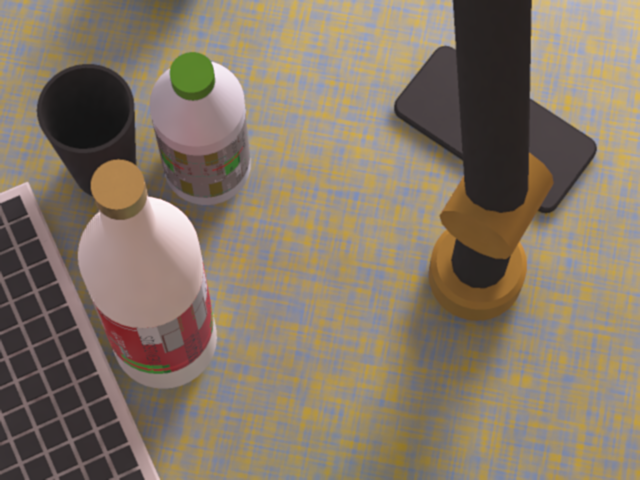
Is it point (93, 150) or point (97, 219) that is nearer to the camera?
point (97, 219)

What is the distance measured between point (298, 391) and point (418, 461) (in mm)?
100

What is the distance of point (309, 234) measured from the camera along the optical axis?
1237 mm

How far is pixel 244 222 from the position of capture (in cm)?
124.0

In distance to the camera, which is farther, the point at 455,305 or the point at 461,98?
the point at 455,305

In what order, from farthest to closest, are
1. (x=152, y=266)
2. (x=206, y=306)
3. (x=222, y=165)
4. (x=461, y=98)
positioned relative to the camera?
(x=222, y=165), (x=206, y=306), (x=152, y=266), (x=461, y=98)

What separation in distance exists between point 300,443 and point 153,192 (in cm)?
22.3

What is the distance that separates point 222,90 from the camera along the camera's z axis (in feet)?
3.709

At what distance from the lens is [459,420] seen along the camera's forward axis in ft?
3.899

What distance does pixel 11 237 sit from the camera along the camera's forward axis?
4.007 feet

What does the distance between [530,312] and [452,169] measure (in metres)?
0.126

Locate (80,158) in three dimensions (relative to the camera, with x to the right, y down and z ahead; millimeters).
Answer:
(-167, -57, 1152)

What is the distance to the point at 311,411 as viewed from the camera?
1.191 meters

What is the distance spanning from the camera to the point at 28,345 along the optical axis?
119.3 centimetres

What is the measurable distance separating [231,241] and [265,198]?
43mm

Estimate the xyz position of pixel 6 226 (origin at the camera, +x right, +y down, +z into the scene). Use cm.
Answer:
(-23.2, -1.0, 122.4)

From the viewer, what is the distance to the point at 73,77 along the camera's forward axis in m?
1.169

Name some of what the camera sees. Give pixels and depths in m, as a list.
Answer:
- bottle (201, 129): 1.132 m
